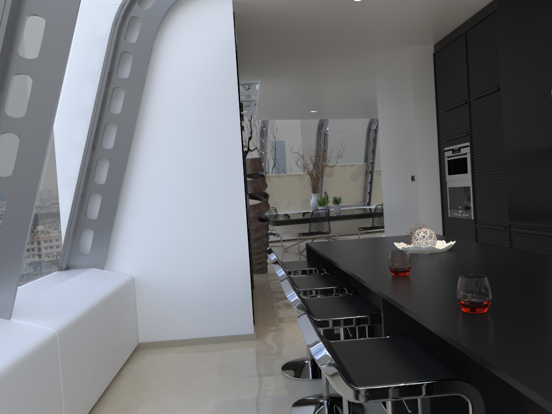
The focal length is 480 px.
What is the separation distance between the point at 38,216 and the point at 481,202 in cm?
404

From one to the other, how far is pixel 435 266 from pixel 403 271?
0.30 metres

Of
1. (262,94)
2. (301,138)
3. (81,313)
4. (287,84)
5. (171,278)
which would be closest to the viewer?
(81,313)

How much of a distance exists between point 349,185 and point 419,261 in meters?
10.8

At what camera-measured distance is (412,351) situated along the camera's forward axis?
57.3 inches

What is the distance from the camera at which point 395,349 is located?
4.87 feet

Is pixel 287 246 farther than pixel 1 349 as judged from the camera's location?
Yes

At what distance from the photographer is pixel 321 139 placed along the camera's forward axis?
40.5 feet

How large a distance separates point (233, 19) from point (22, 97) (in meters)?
2.00

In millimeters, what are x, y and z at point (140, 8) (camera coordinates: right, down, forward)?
(-1104, -1624, 3909)

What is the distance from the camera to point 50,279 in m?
3.44

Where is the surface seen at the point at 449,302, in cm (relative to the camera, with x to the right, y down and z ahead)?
(57, 31, 157)

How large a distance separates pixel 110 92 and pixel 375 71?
4.20 meters

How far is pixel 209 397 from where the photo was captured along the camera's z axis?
300 cm

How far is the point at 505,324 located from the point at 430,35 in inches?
187

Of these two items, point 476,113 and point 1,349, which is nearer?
point 1,349

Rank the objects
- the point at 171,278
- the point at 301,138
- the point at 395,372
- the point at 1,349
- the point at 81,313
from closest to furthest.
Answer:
1. the point at 395,372
2. the point at 1,349
3. the point at 81,313
4. the point at 171,278
5. the point at 301,138

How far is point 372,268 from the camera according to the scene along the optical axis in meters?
2.32

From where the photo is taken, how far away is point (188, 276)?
160 inches

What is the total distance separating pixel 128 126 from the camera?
392 centimetres

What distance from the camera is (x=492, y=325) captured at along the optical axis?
4.22ft

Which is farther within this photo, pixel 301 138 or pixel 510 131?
pixel 301 138

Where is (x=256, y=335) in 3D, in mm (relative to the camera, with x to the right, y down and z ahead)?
(-170, 1141, 4244)
